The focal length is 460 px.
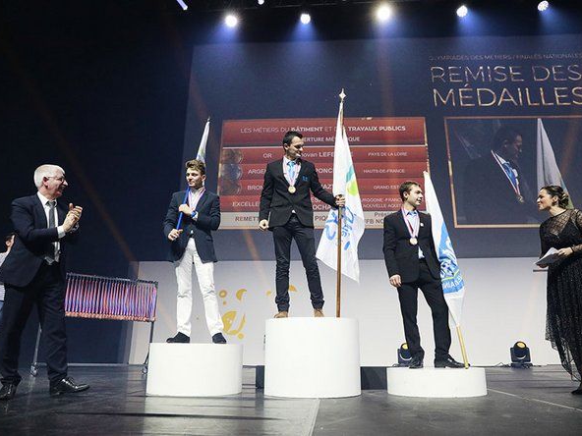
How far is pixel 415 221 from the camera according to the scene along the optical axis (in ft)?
11.3

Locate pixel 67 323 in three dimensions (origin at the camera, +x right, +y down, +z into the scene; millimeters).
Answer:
(-2997, 1417, 6259)

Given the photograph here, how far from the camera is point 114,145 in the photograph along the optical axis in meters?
6.46

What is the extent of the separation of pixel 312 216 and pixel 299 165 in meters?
0.40

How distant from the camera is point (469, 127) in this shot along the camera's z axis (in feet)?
20.0

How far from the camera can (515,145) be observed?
595 cm

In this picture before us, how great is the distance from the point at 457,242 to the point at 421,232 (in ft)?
9.11

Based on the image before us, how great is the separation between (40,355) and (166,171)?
2.93m

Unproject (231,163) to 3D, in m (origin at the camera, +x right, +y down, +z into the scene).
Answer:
(-0.79, -0.73, 6.19)

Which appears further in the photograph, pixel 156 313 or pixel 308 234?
pixel 156 313

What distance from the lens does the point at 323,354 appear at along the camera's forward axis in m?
2.81

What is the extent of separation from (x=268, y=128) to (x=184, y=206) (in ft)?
10.6

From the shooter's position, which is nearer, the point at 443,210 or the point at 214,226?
the point at 214,226

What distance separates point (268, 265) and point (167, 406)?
4.26m

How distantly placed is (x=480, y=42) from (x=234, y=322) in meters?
5.35

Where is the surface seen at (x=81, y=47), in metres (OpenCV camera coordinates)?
(-2.59, -2.11, 5.76)

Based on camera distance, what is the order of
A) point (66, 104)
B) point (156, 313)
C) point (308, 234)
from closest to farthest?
point (308, 234) < point (66, 104) < point (156, 313)

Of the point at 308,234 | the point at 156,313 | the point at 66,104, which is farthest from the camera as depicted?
the point at 156,313

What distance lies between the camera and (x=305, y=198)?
3383 mm

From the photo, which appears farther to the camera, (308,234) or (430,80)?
(430,80)

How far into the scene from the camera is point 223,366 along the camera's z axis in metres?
3.00

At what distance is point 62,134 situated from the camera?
5.75 metres

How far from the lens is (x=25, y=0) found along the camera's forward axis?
501cm
